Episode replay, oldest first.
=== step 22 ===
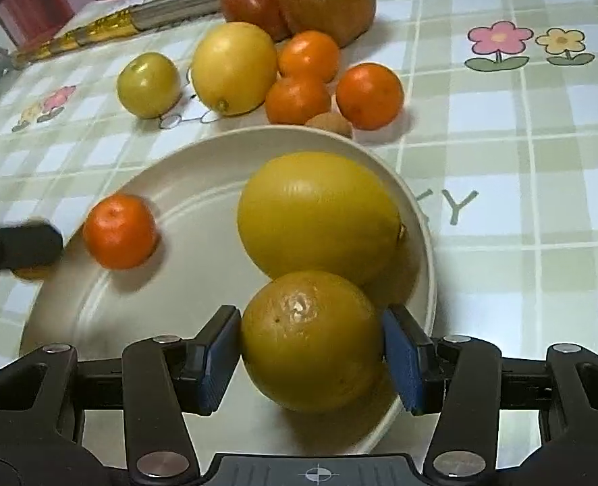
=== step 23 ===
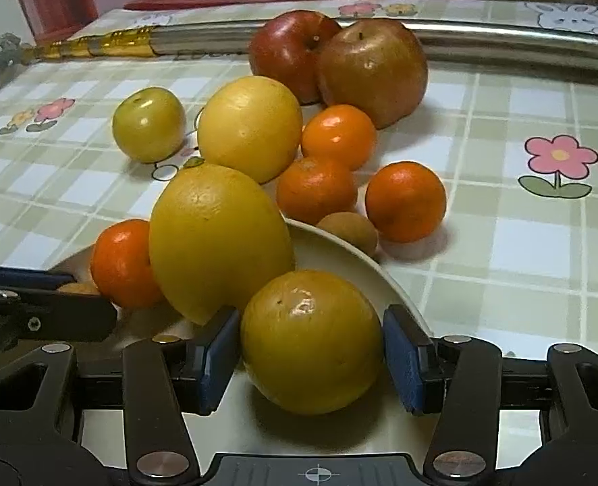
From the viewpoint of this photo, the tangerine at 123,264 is 20 centimetres away.
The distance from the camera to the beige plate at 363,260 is 18 centimetres.
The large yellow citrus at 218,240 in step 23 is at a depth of 16 centimetres.
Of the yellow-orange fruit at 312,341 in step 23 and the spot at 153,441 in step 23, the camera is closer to the spot at 153,441 in step 23.
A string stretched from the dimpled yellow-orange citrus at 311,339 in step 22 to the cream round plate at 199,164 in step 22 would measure 17 centimetres.
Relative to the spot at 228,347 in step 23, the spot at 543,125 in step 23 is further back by 14 centimetres.
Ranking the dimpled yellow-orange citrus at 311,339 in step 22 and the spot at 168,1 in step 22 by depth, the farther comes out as the spot at 168,1 in step 22.
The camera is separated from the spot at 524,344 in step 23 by 18 centimetres.
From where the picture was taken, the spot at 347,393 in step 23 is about 13 centimetres away.
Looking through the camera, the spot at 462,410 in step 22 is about 7 centimetres away.
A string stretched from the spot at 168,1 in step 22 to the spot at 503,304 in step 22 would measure 42 centimetres.
